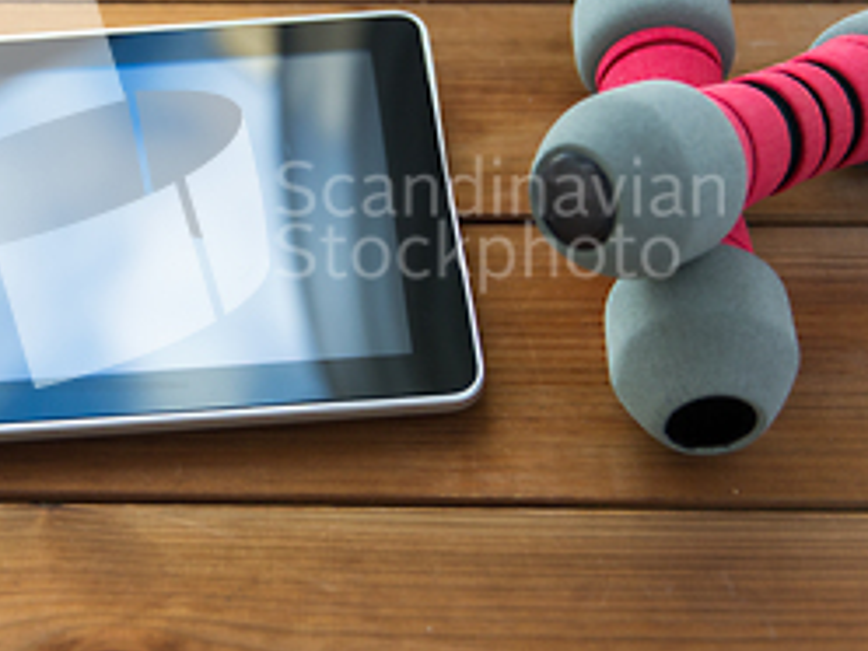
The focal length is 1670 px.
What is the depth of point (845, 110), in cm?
56.4
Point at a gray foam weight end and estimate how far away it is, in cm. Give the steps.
Pixel: (652, 176)
Endpoints: (635, 85), (670, 274)
Size in pixels = √((670 − 635)² + (274 − 85)²) = 192 px
Actual size ≈ 5.7 cm
Distance from the camera = focal length × actual size ÷ size in pixels = 1670 × 5.7 ÷ 192 = 49.6 cm
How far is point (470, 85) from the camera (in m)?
0.676
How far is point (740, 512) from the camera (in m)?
0.560
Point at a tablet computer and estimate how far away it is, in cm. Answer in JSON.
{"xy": [103, 239], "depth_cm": 60.6}
